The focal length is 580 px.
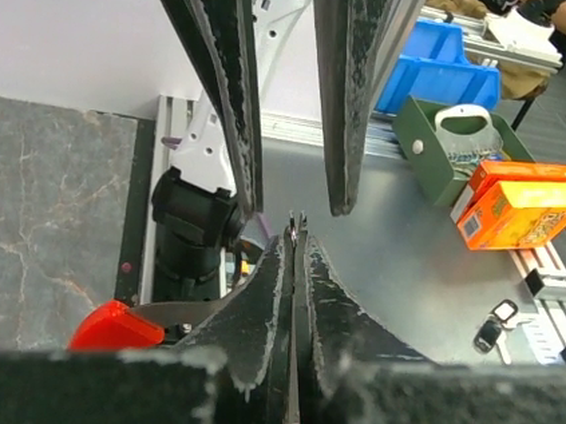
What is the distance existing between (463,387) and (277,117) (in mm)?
855

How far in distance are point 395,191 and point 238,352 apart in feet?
2.577

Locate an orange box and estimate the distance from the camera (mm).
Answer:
[522,213], 740 mm

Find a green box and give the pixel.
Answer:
(448, 139)

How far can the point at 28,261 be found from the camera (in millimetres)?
591

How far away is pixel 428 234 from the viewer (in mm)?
794

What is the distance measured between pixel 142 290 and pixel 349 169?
49.9 cm

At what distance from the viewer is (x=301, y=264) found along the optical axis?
0.390 feet

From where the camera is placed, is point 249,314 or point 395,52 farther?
point 395,52

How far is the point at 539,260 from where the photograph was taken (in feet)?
2.684

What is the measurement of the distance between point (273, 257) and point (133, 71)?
73.6cm

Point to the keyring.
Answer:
(293,230)

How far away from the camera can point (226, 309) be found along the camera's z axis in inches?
3.78

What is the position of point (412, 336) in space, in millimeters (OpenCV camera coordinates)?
(148, 141, 662)

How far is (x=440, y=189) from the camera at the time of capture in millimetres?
816

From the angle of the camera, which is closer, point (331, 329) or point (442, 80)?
point (331, 329)

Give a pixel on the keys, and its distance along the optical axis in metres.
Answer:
(498, 323), 0.699 metres

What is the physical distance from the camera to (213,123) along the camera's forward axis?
0.493 meters

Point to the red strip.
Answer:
[114, 327]

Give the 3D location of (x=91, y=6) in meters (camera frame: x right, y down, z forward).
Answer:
(-0.244, -0.263, 0.726)

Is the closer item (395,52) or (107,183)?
(107,183)

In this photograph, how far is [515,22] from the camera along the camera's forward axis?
1.340 meters
